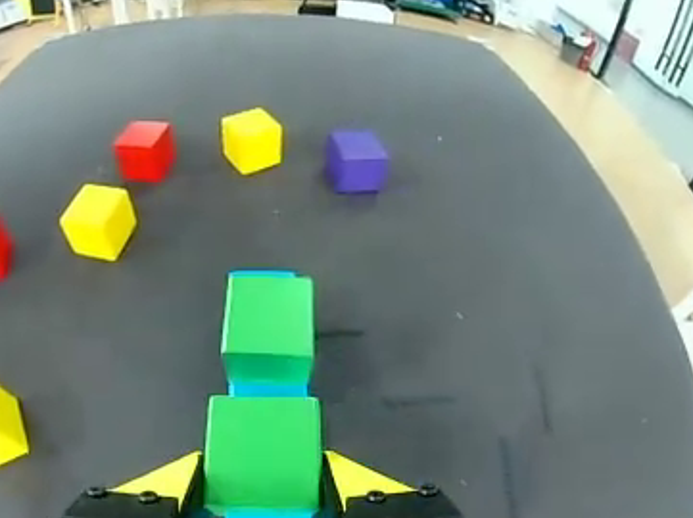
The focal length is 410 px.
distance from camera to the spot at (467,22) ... 333.8 cm
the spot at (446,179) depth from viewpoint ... 29.3 cm
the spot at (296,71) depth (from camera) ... 37.4 cm
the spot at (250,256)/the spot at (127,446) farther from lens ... The spot at (250,256)
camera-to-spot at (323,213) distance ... 24.8 cm
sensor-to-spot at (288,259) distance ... 22.1 cm
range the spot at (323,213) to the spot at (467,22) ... 404.3 cm
